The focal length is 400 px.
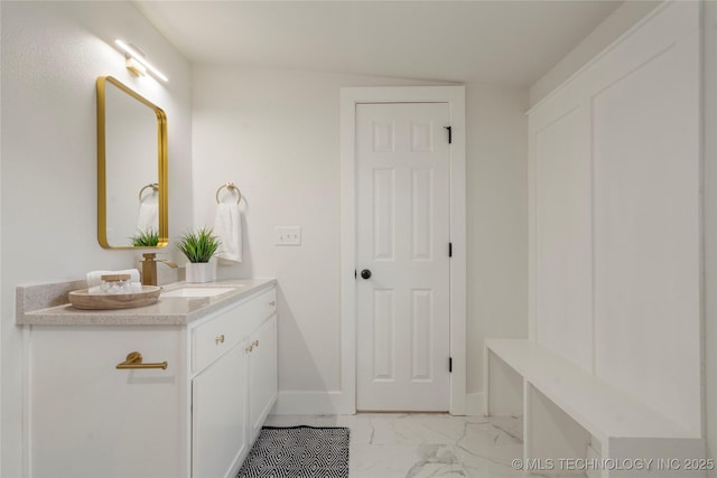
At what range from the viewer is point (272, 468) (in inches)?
78.7

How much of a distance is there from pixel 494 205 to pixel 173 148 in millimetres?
2017

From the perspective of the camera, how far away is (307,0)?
183 cm

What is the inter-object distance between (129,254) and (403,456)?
5.65 ft

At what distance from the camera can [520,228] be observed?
258cm

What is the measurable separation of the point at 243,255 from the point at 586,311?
1.98 m

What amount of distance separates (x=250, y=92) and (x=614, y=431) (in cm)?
257

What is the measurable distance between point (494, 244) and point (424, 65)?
3.93 ft

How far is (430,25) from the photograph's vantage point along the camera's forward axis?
1.97 meters

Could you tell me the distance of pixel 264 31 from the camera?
2.12 m

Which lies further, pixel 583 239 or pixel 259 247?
pixel 259 247

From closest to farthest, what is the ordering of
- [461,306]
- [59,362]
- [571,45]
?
[59,362], [571,45], [461,306]

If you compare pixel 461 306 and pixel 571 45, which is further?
pixel 461 306

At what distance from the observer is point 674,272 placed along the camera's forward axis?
134 cm

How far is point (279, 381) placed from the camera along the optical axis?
103 inches

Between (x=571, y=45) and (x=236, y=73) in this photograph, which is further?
(x=236, y=73)

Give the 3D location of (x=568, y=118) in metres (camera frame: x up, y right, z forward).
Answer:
(0.62, 1.08, 2.05)

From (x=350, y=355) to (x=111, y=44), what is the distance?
210 centimetres

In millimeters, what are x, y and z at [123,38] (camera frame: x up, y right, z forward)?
(935, -1094, 1861)

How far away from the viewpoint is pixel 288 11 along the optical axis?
1.93 meters

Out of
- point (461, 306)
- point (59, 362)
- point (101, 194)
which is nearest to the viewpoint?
point (59, 362)

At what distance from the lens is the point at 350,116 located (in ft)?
8.48

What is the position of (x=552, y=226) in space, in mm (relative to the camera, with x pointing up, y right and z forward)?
(69, 1091, 2240)
